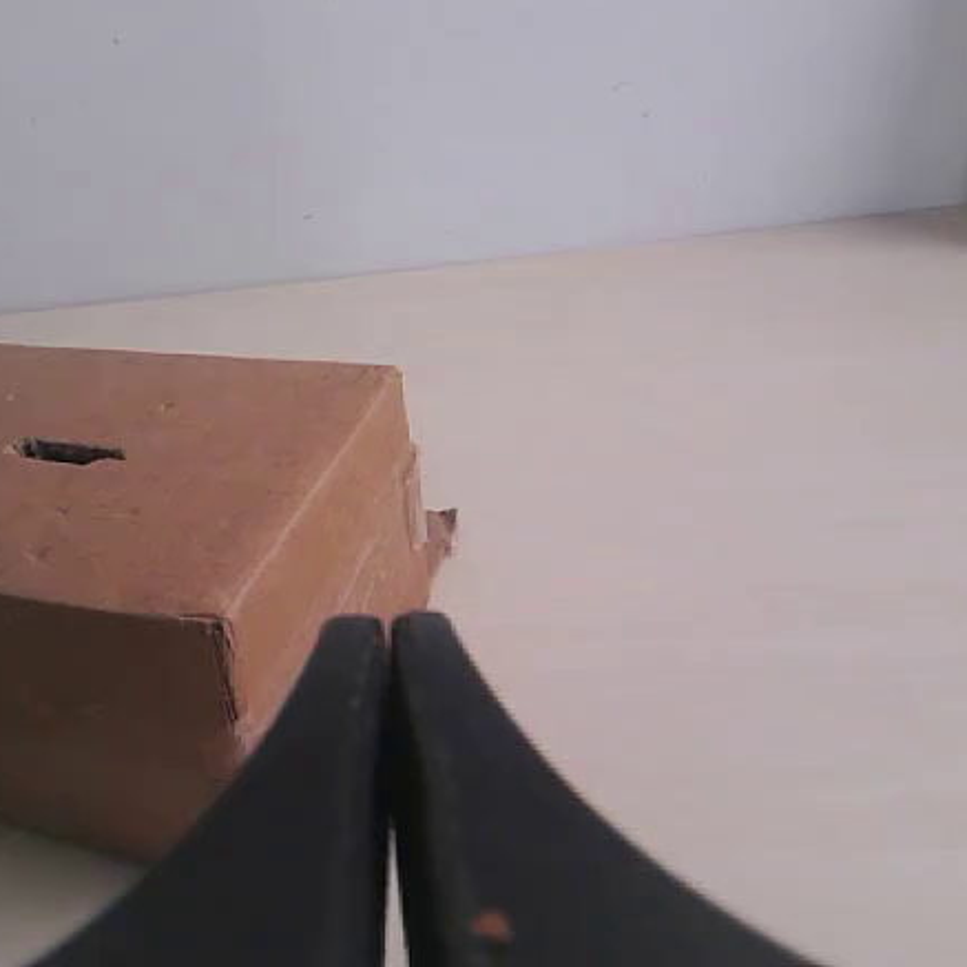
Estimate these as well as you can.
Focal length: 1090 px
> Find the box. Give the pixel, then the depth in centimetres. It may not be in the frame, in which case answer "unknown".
(67,572), 30.4 cm
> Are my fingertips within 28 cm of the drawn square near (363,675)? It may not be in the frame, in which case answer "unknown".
unknown
